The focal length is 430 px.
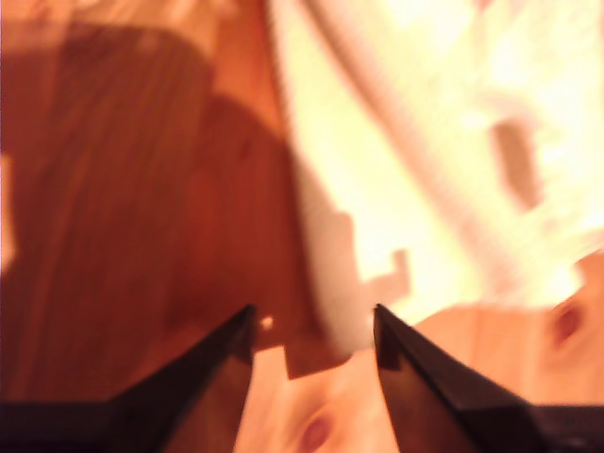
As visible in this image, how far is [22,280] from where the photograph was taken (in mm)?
130

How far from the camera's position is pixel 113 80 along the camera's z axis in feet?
0.459

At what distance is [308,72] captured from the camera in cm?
16.6

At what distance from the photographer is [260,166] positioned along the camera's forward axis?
16.0cm

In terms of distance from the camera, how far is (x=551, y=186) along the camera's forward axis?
22.2cm

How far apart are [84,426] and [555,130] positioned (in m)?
0.241

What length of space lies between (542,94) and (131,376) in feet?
0.736

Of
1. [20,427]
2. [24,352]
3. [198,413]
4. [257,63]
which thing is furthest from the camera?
[257,63]

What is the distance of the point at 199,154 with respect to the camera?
0.151 m

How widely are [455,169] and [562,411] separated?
15.2 cm

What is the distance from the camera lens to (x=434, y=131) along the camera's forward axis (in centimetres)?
19.1

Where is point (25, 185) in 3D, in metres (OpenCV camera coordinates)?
(-0.085, -0.012, 0.130)

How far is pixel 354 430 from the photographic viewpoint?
0.588ft

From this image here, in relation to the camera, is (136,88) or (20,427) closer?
(20,427)

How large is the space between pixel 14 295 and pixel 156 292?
0.132 feet

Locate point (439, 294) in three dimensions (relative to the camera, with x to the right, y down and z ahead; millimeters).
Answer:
(60, 31, 195)

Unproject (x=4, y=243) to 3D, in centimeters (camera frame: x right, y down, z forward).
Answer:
(-9.0, 0.5, 12.8)

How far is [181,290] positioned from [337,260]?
0.062 meters

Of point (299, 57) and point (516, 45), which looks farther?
point (516, 45)

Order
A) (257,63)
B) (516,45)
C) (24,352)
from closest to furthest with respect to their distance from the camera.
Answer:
(24,352), (257,63), (516,45)

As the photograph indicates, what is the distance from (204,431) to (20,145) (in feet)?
0.336

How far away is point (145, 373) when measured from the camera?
0.145m
